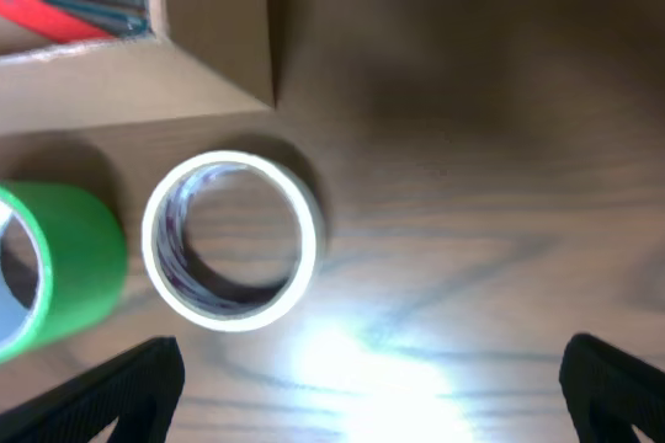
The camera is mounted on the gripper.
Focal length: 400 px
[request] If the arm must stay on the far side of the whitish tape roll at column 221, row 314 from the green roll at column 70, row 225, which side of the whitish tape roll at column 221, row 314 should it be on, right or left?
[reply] right
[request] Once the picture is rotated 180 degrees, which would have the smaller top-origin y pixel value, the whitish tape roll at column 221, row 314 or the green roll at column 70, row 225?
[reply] the whitish tape roll
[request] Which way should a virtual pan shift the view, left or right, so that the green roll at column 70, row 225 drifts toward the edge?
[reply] right
